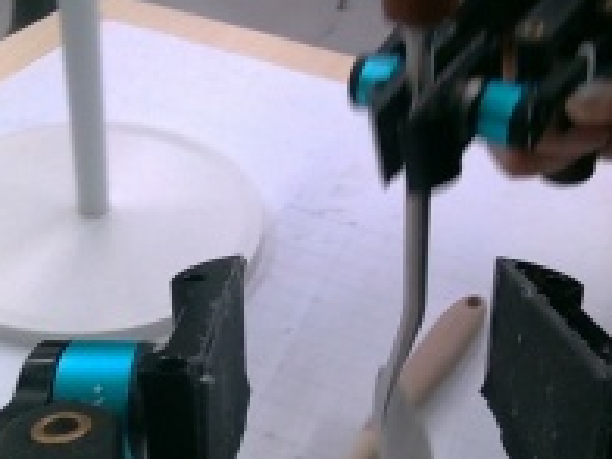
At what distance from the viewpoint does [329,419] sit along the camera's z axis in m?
0.328

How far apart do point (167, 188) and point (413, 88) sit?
0.292 m

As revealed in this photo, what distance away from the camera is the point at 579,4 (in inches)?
7.12

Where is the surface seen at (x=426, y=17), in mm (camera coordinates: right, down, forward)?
(26, -45, 148)

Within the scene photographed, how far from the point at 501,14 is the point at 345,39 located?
2.168 m

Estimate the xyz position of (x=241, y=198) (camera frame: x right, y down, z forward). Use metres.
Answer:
(-0.042, -0.020, 0.442)

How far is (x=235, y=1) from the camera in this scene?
2441mm

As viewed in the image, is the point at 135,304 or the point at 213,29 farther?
the point at 213,29

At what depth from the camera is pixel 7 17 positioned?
6.609 feet

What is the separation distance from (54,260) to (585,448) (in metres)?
0.346

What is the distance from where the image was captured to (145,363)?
77 mm

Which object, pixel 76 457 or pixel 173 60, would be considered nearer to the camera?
pixel 76 457

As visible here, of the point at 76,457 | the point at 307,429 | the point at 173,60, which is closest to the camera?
the point at 76,457

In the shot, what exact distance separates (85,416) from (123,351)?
0.015 metres

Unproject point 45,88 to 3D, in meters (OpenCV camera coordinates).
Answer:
(-0.208, -0.111, 0.545)

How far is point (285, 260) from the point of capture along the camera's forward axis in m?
0.418

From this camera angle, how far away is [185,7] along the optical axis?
7.626 ft

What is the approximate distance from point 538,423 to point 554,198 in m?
0.469

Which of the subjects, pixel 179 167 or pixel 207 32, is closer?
pixel 179 167

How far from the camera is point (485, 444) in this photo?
1.081 ft

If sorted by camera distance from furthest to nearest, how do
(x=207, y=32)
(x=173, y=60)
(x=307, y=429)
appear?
(x=207, y=32) → (x=173, y=60) → (x=307, y=429)

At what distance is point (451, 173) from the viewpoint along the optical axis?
0.173 metres

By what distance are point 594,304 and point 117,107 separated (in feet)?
1.230
